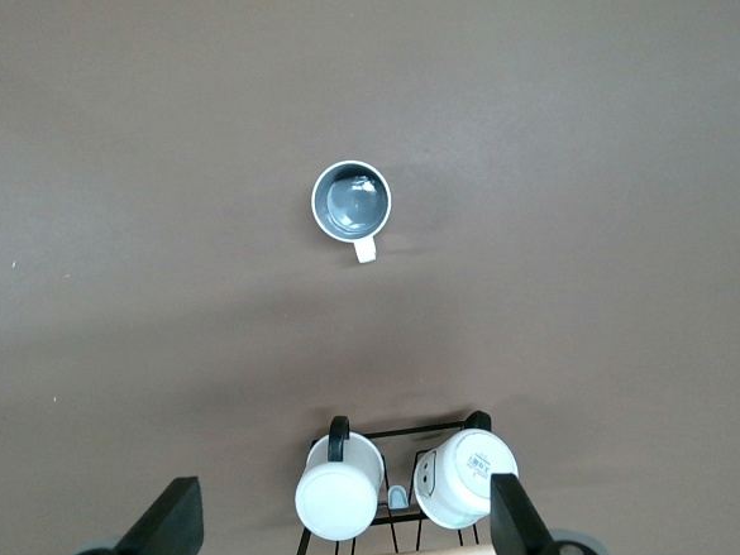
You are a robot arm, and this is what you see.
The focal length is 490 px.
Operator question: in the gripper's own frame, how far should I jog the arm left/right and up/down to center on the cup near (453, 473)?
Right 3.5 inches / down 5.8 inches
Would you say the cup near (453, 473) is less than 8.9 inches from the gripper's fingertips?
No
